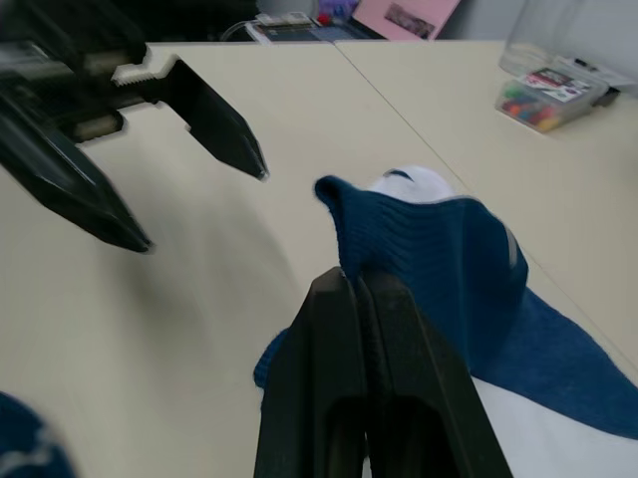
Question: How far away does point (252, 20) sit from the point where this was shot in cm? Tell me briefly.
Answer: 100.9 centimetres, roughly.

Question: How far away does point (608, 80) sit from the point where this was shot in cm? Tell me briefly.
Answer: 55.4 centimetres, roughly.

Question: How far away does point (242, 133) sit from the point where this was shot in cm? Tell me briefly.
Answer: 19.6 centimetres, roughly.

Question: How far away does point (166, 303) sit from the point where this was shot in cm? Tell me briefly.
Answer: 22.8 centimetres, roughly.

